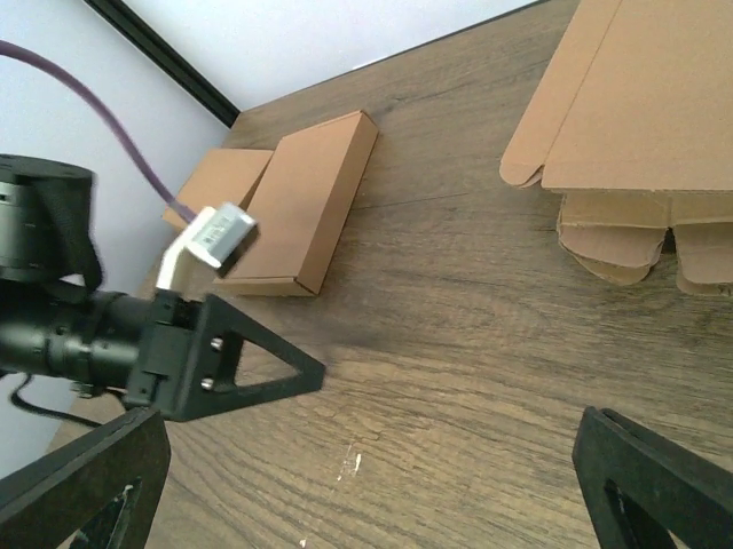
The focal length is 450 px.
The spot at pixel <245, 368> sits 42.1 cm from the camera.
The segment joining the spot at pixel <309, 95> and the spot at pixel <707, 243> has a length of 54.9 cm.
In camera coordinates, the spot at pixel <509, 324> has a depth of 28.2 cm.
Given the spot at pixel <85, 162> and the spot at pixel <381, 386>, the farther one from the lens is the spot at pixel <85, 162>.
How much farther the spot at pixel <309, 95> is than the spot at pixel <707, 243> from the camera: 42.5 cm.
